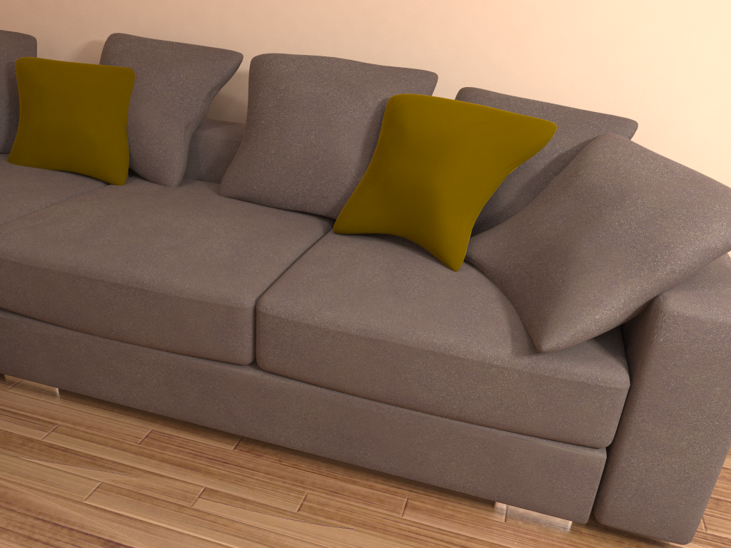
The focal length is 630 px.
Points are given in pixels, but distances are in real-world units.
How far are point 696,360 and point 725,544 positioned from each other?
2.28 ft

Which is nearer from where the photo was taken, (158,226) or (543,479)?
(543,479)

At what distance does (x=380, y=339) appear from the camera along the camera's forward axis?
171 cm

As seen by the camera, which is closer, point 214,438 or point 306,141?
point 214,438

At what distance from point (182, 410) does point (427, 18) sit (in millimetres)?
1907

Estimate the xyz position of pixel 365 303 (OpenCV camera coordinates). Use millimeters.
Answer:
(1, 84, 1791)

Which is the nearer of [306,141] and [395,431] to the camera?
[395,431]

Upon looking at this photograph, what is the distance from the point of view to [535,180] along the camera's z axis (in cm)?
212

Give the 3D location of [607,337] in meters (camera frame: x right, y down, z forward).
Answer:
(0.66, 0.17, 1.74)

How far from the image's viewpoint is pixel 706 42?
2.49m

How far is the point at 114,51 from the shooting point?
2.80 metres

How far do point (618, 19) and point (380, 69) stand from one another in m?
0.99

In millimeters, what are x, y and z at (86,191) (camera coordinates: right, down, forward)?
(-1122, -332, 2549)

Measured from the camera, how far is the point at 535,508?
1.79m

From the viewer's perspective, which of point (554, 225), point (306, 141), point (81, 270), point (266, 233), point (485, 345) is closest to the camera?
point (485, 345)

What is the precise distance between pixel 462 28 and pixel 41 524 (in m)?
2.38

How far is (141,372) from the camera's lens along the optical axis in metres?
2.00

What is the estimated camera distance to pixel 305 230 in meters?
2.30

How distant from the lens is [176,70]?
8.74ft

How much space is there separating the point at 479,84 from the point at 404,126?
0.84 m

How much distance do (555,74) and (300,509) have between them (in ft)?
6.61

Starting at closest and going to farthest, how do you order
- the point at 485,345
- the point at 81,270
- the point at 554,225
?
the point at 485,345
the point at 554,225
the point at 81,270

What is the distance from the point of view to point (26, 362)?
2.13m
